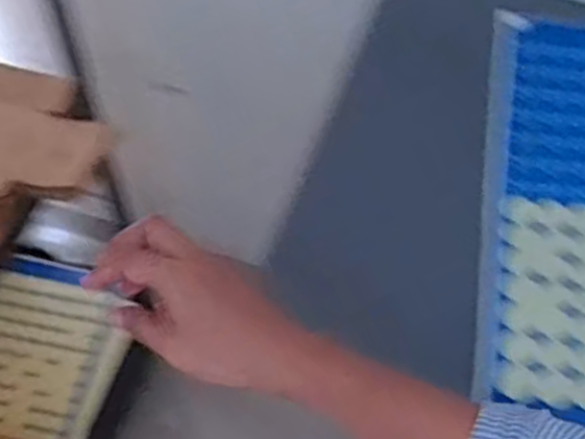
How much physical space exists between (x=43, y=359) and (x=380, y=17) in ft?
2.792

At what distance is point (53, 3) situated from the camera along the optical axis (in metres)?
1.064

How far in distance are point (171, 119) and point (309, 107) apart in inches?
8.69

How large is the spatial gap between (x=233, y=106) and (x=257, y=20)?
141 millimetres

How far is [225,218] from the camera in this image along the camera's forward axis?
1418 millimetres

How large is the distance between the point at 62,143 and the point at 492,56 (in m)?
0.548

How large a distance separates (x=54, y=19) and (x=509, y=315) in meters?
0.702

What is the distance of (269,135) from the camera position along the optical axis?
136.0 centimetres

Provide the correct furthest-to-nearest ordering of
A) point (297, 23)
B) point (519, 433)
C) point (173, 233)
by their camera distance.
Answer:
point (297, 23) > point (173, 233) > point (519, 433)

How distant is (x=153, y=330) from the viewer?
510 mm

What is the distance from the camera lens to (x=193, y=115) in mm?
1355

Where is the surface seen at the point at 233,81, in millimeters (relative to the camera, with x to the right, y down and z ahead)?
(-90, -208, 1327)

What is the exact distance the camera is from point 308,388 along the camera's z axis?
47.6cm

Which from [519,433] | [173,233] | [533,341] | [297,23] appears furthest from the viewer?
[297,23]

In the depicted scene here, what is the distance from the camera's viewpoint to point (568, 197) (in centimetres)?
78.3

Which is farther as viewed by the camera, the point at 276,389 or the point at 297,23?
the point at 297,23

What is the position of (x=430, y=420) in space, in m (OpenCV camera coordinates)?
(0.080, 0.117, 0.469)

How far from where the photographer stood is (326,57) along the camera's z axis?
1291mm

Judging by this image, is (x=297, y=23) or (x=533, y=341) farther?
(x=297, y=23)

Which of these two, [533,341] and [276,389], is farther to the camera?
[533,341]

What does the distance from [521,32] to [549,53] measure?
4.8 cm

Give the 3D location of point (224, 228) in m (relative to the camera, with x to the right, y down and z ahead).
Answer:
(-0.114, 0.018, 1.427)

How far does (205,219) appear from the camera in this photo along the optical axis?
1424 millimetres
